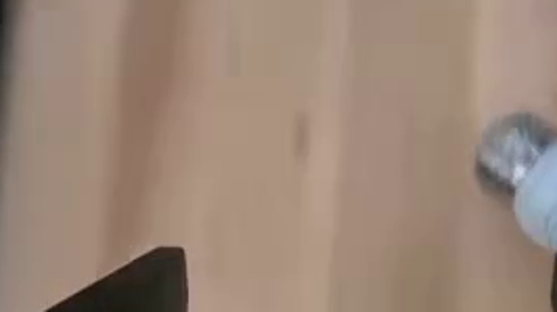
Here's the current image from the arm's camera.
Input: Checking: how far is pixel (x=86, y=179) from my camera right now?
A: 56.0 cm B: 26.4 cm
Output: B: 26.4 cm
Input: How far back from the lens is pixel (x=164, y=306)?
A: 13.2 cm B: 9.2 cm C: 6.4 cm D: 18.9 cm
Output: B: 9.2 cm
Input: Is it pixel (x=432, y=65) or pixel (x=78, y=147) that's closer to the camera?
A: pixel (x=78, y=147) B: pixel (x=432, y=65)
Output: B: pixel (x=432, y=65)
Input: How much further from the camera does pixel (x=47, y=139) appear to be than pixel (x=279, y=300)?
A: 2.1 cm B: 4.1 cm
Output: B: 4.1 cm
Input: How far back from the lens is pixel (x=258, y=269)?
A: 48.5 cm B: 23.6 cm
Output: B: 23.6 cm
